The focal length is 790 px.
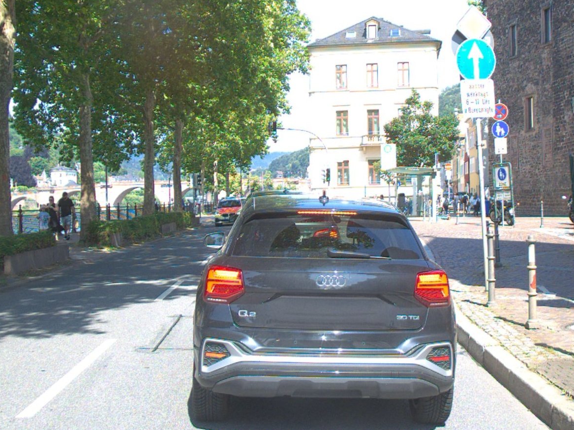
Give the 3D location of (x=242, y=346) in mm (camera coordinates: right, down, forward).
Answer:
(-268, 762, 4855)

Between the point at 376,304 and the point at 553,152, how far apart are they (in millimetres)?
43058

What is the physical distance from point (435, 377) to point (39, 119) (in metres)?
35.9

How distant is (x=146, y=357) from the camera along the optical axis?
7507 mm

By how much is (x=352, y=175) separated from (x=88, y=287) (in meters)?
55.4

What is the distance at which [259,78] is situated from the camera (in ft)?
121

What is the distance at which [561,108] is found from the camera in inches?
1740

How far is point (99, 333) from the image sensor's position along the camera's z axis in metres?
9.08

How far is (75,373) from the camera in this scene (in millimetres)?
7080

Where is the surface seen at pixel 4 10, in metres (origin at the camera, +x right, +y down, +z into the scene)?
(-6.64, -4.60, 18.72)

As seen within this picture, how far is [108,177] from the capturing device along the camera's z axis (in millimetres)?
42470

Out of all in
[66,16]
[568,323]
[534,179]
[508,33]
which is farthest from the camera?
[508,33]

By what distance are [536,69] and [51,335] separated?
142ft

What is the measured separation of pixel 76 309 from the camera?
1130cm

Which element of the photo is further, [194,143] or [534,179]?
[194,143]

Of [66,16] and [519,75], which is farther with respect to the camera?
[519,75]

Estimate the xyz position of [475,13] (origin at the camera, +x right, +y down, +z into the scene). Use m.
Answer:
(2.63, -2.68, 10.99)

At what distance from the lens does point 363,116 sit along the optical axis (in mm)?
68582

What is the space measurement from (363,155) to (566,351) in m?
62.2

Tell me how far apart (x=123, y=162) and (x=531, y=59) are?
2665 cm

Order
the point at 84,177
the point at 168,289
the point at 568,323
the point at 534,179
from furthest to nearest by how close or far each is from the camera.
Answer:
the point at 534,179, the point at 84,177, the point at 168,289, the point at 568,323

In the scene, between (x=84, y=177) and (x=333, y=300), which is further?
(x=84, y=177)

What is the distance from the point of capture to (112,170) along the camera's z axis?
171 ft
